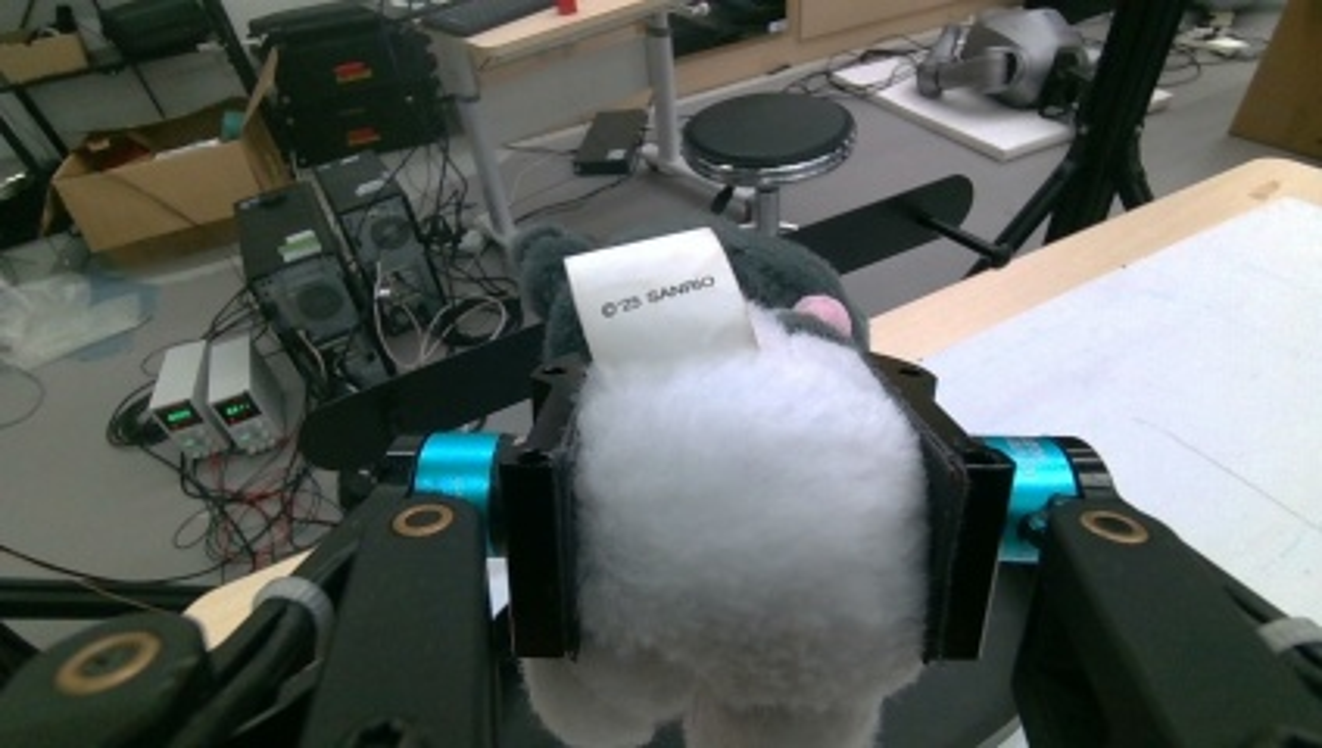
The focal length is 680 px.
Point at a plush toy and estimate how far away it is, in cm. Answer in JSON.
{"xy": [749, 484], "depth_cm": 7.3}
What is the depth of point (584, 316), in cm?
8.6
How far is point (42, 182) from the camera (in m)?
2.166
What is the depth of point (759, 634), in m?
0.072
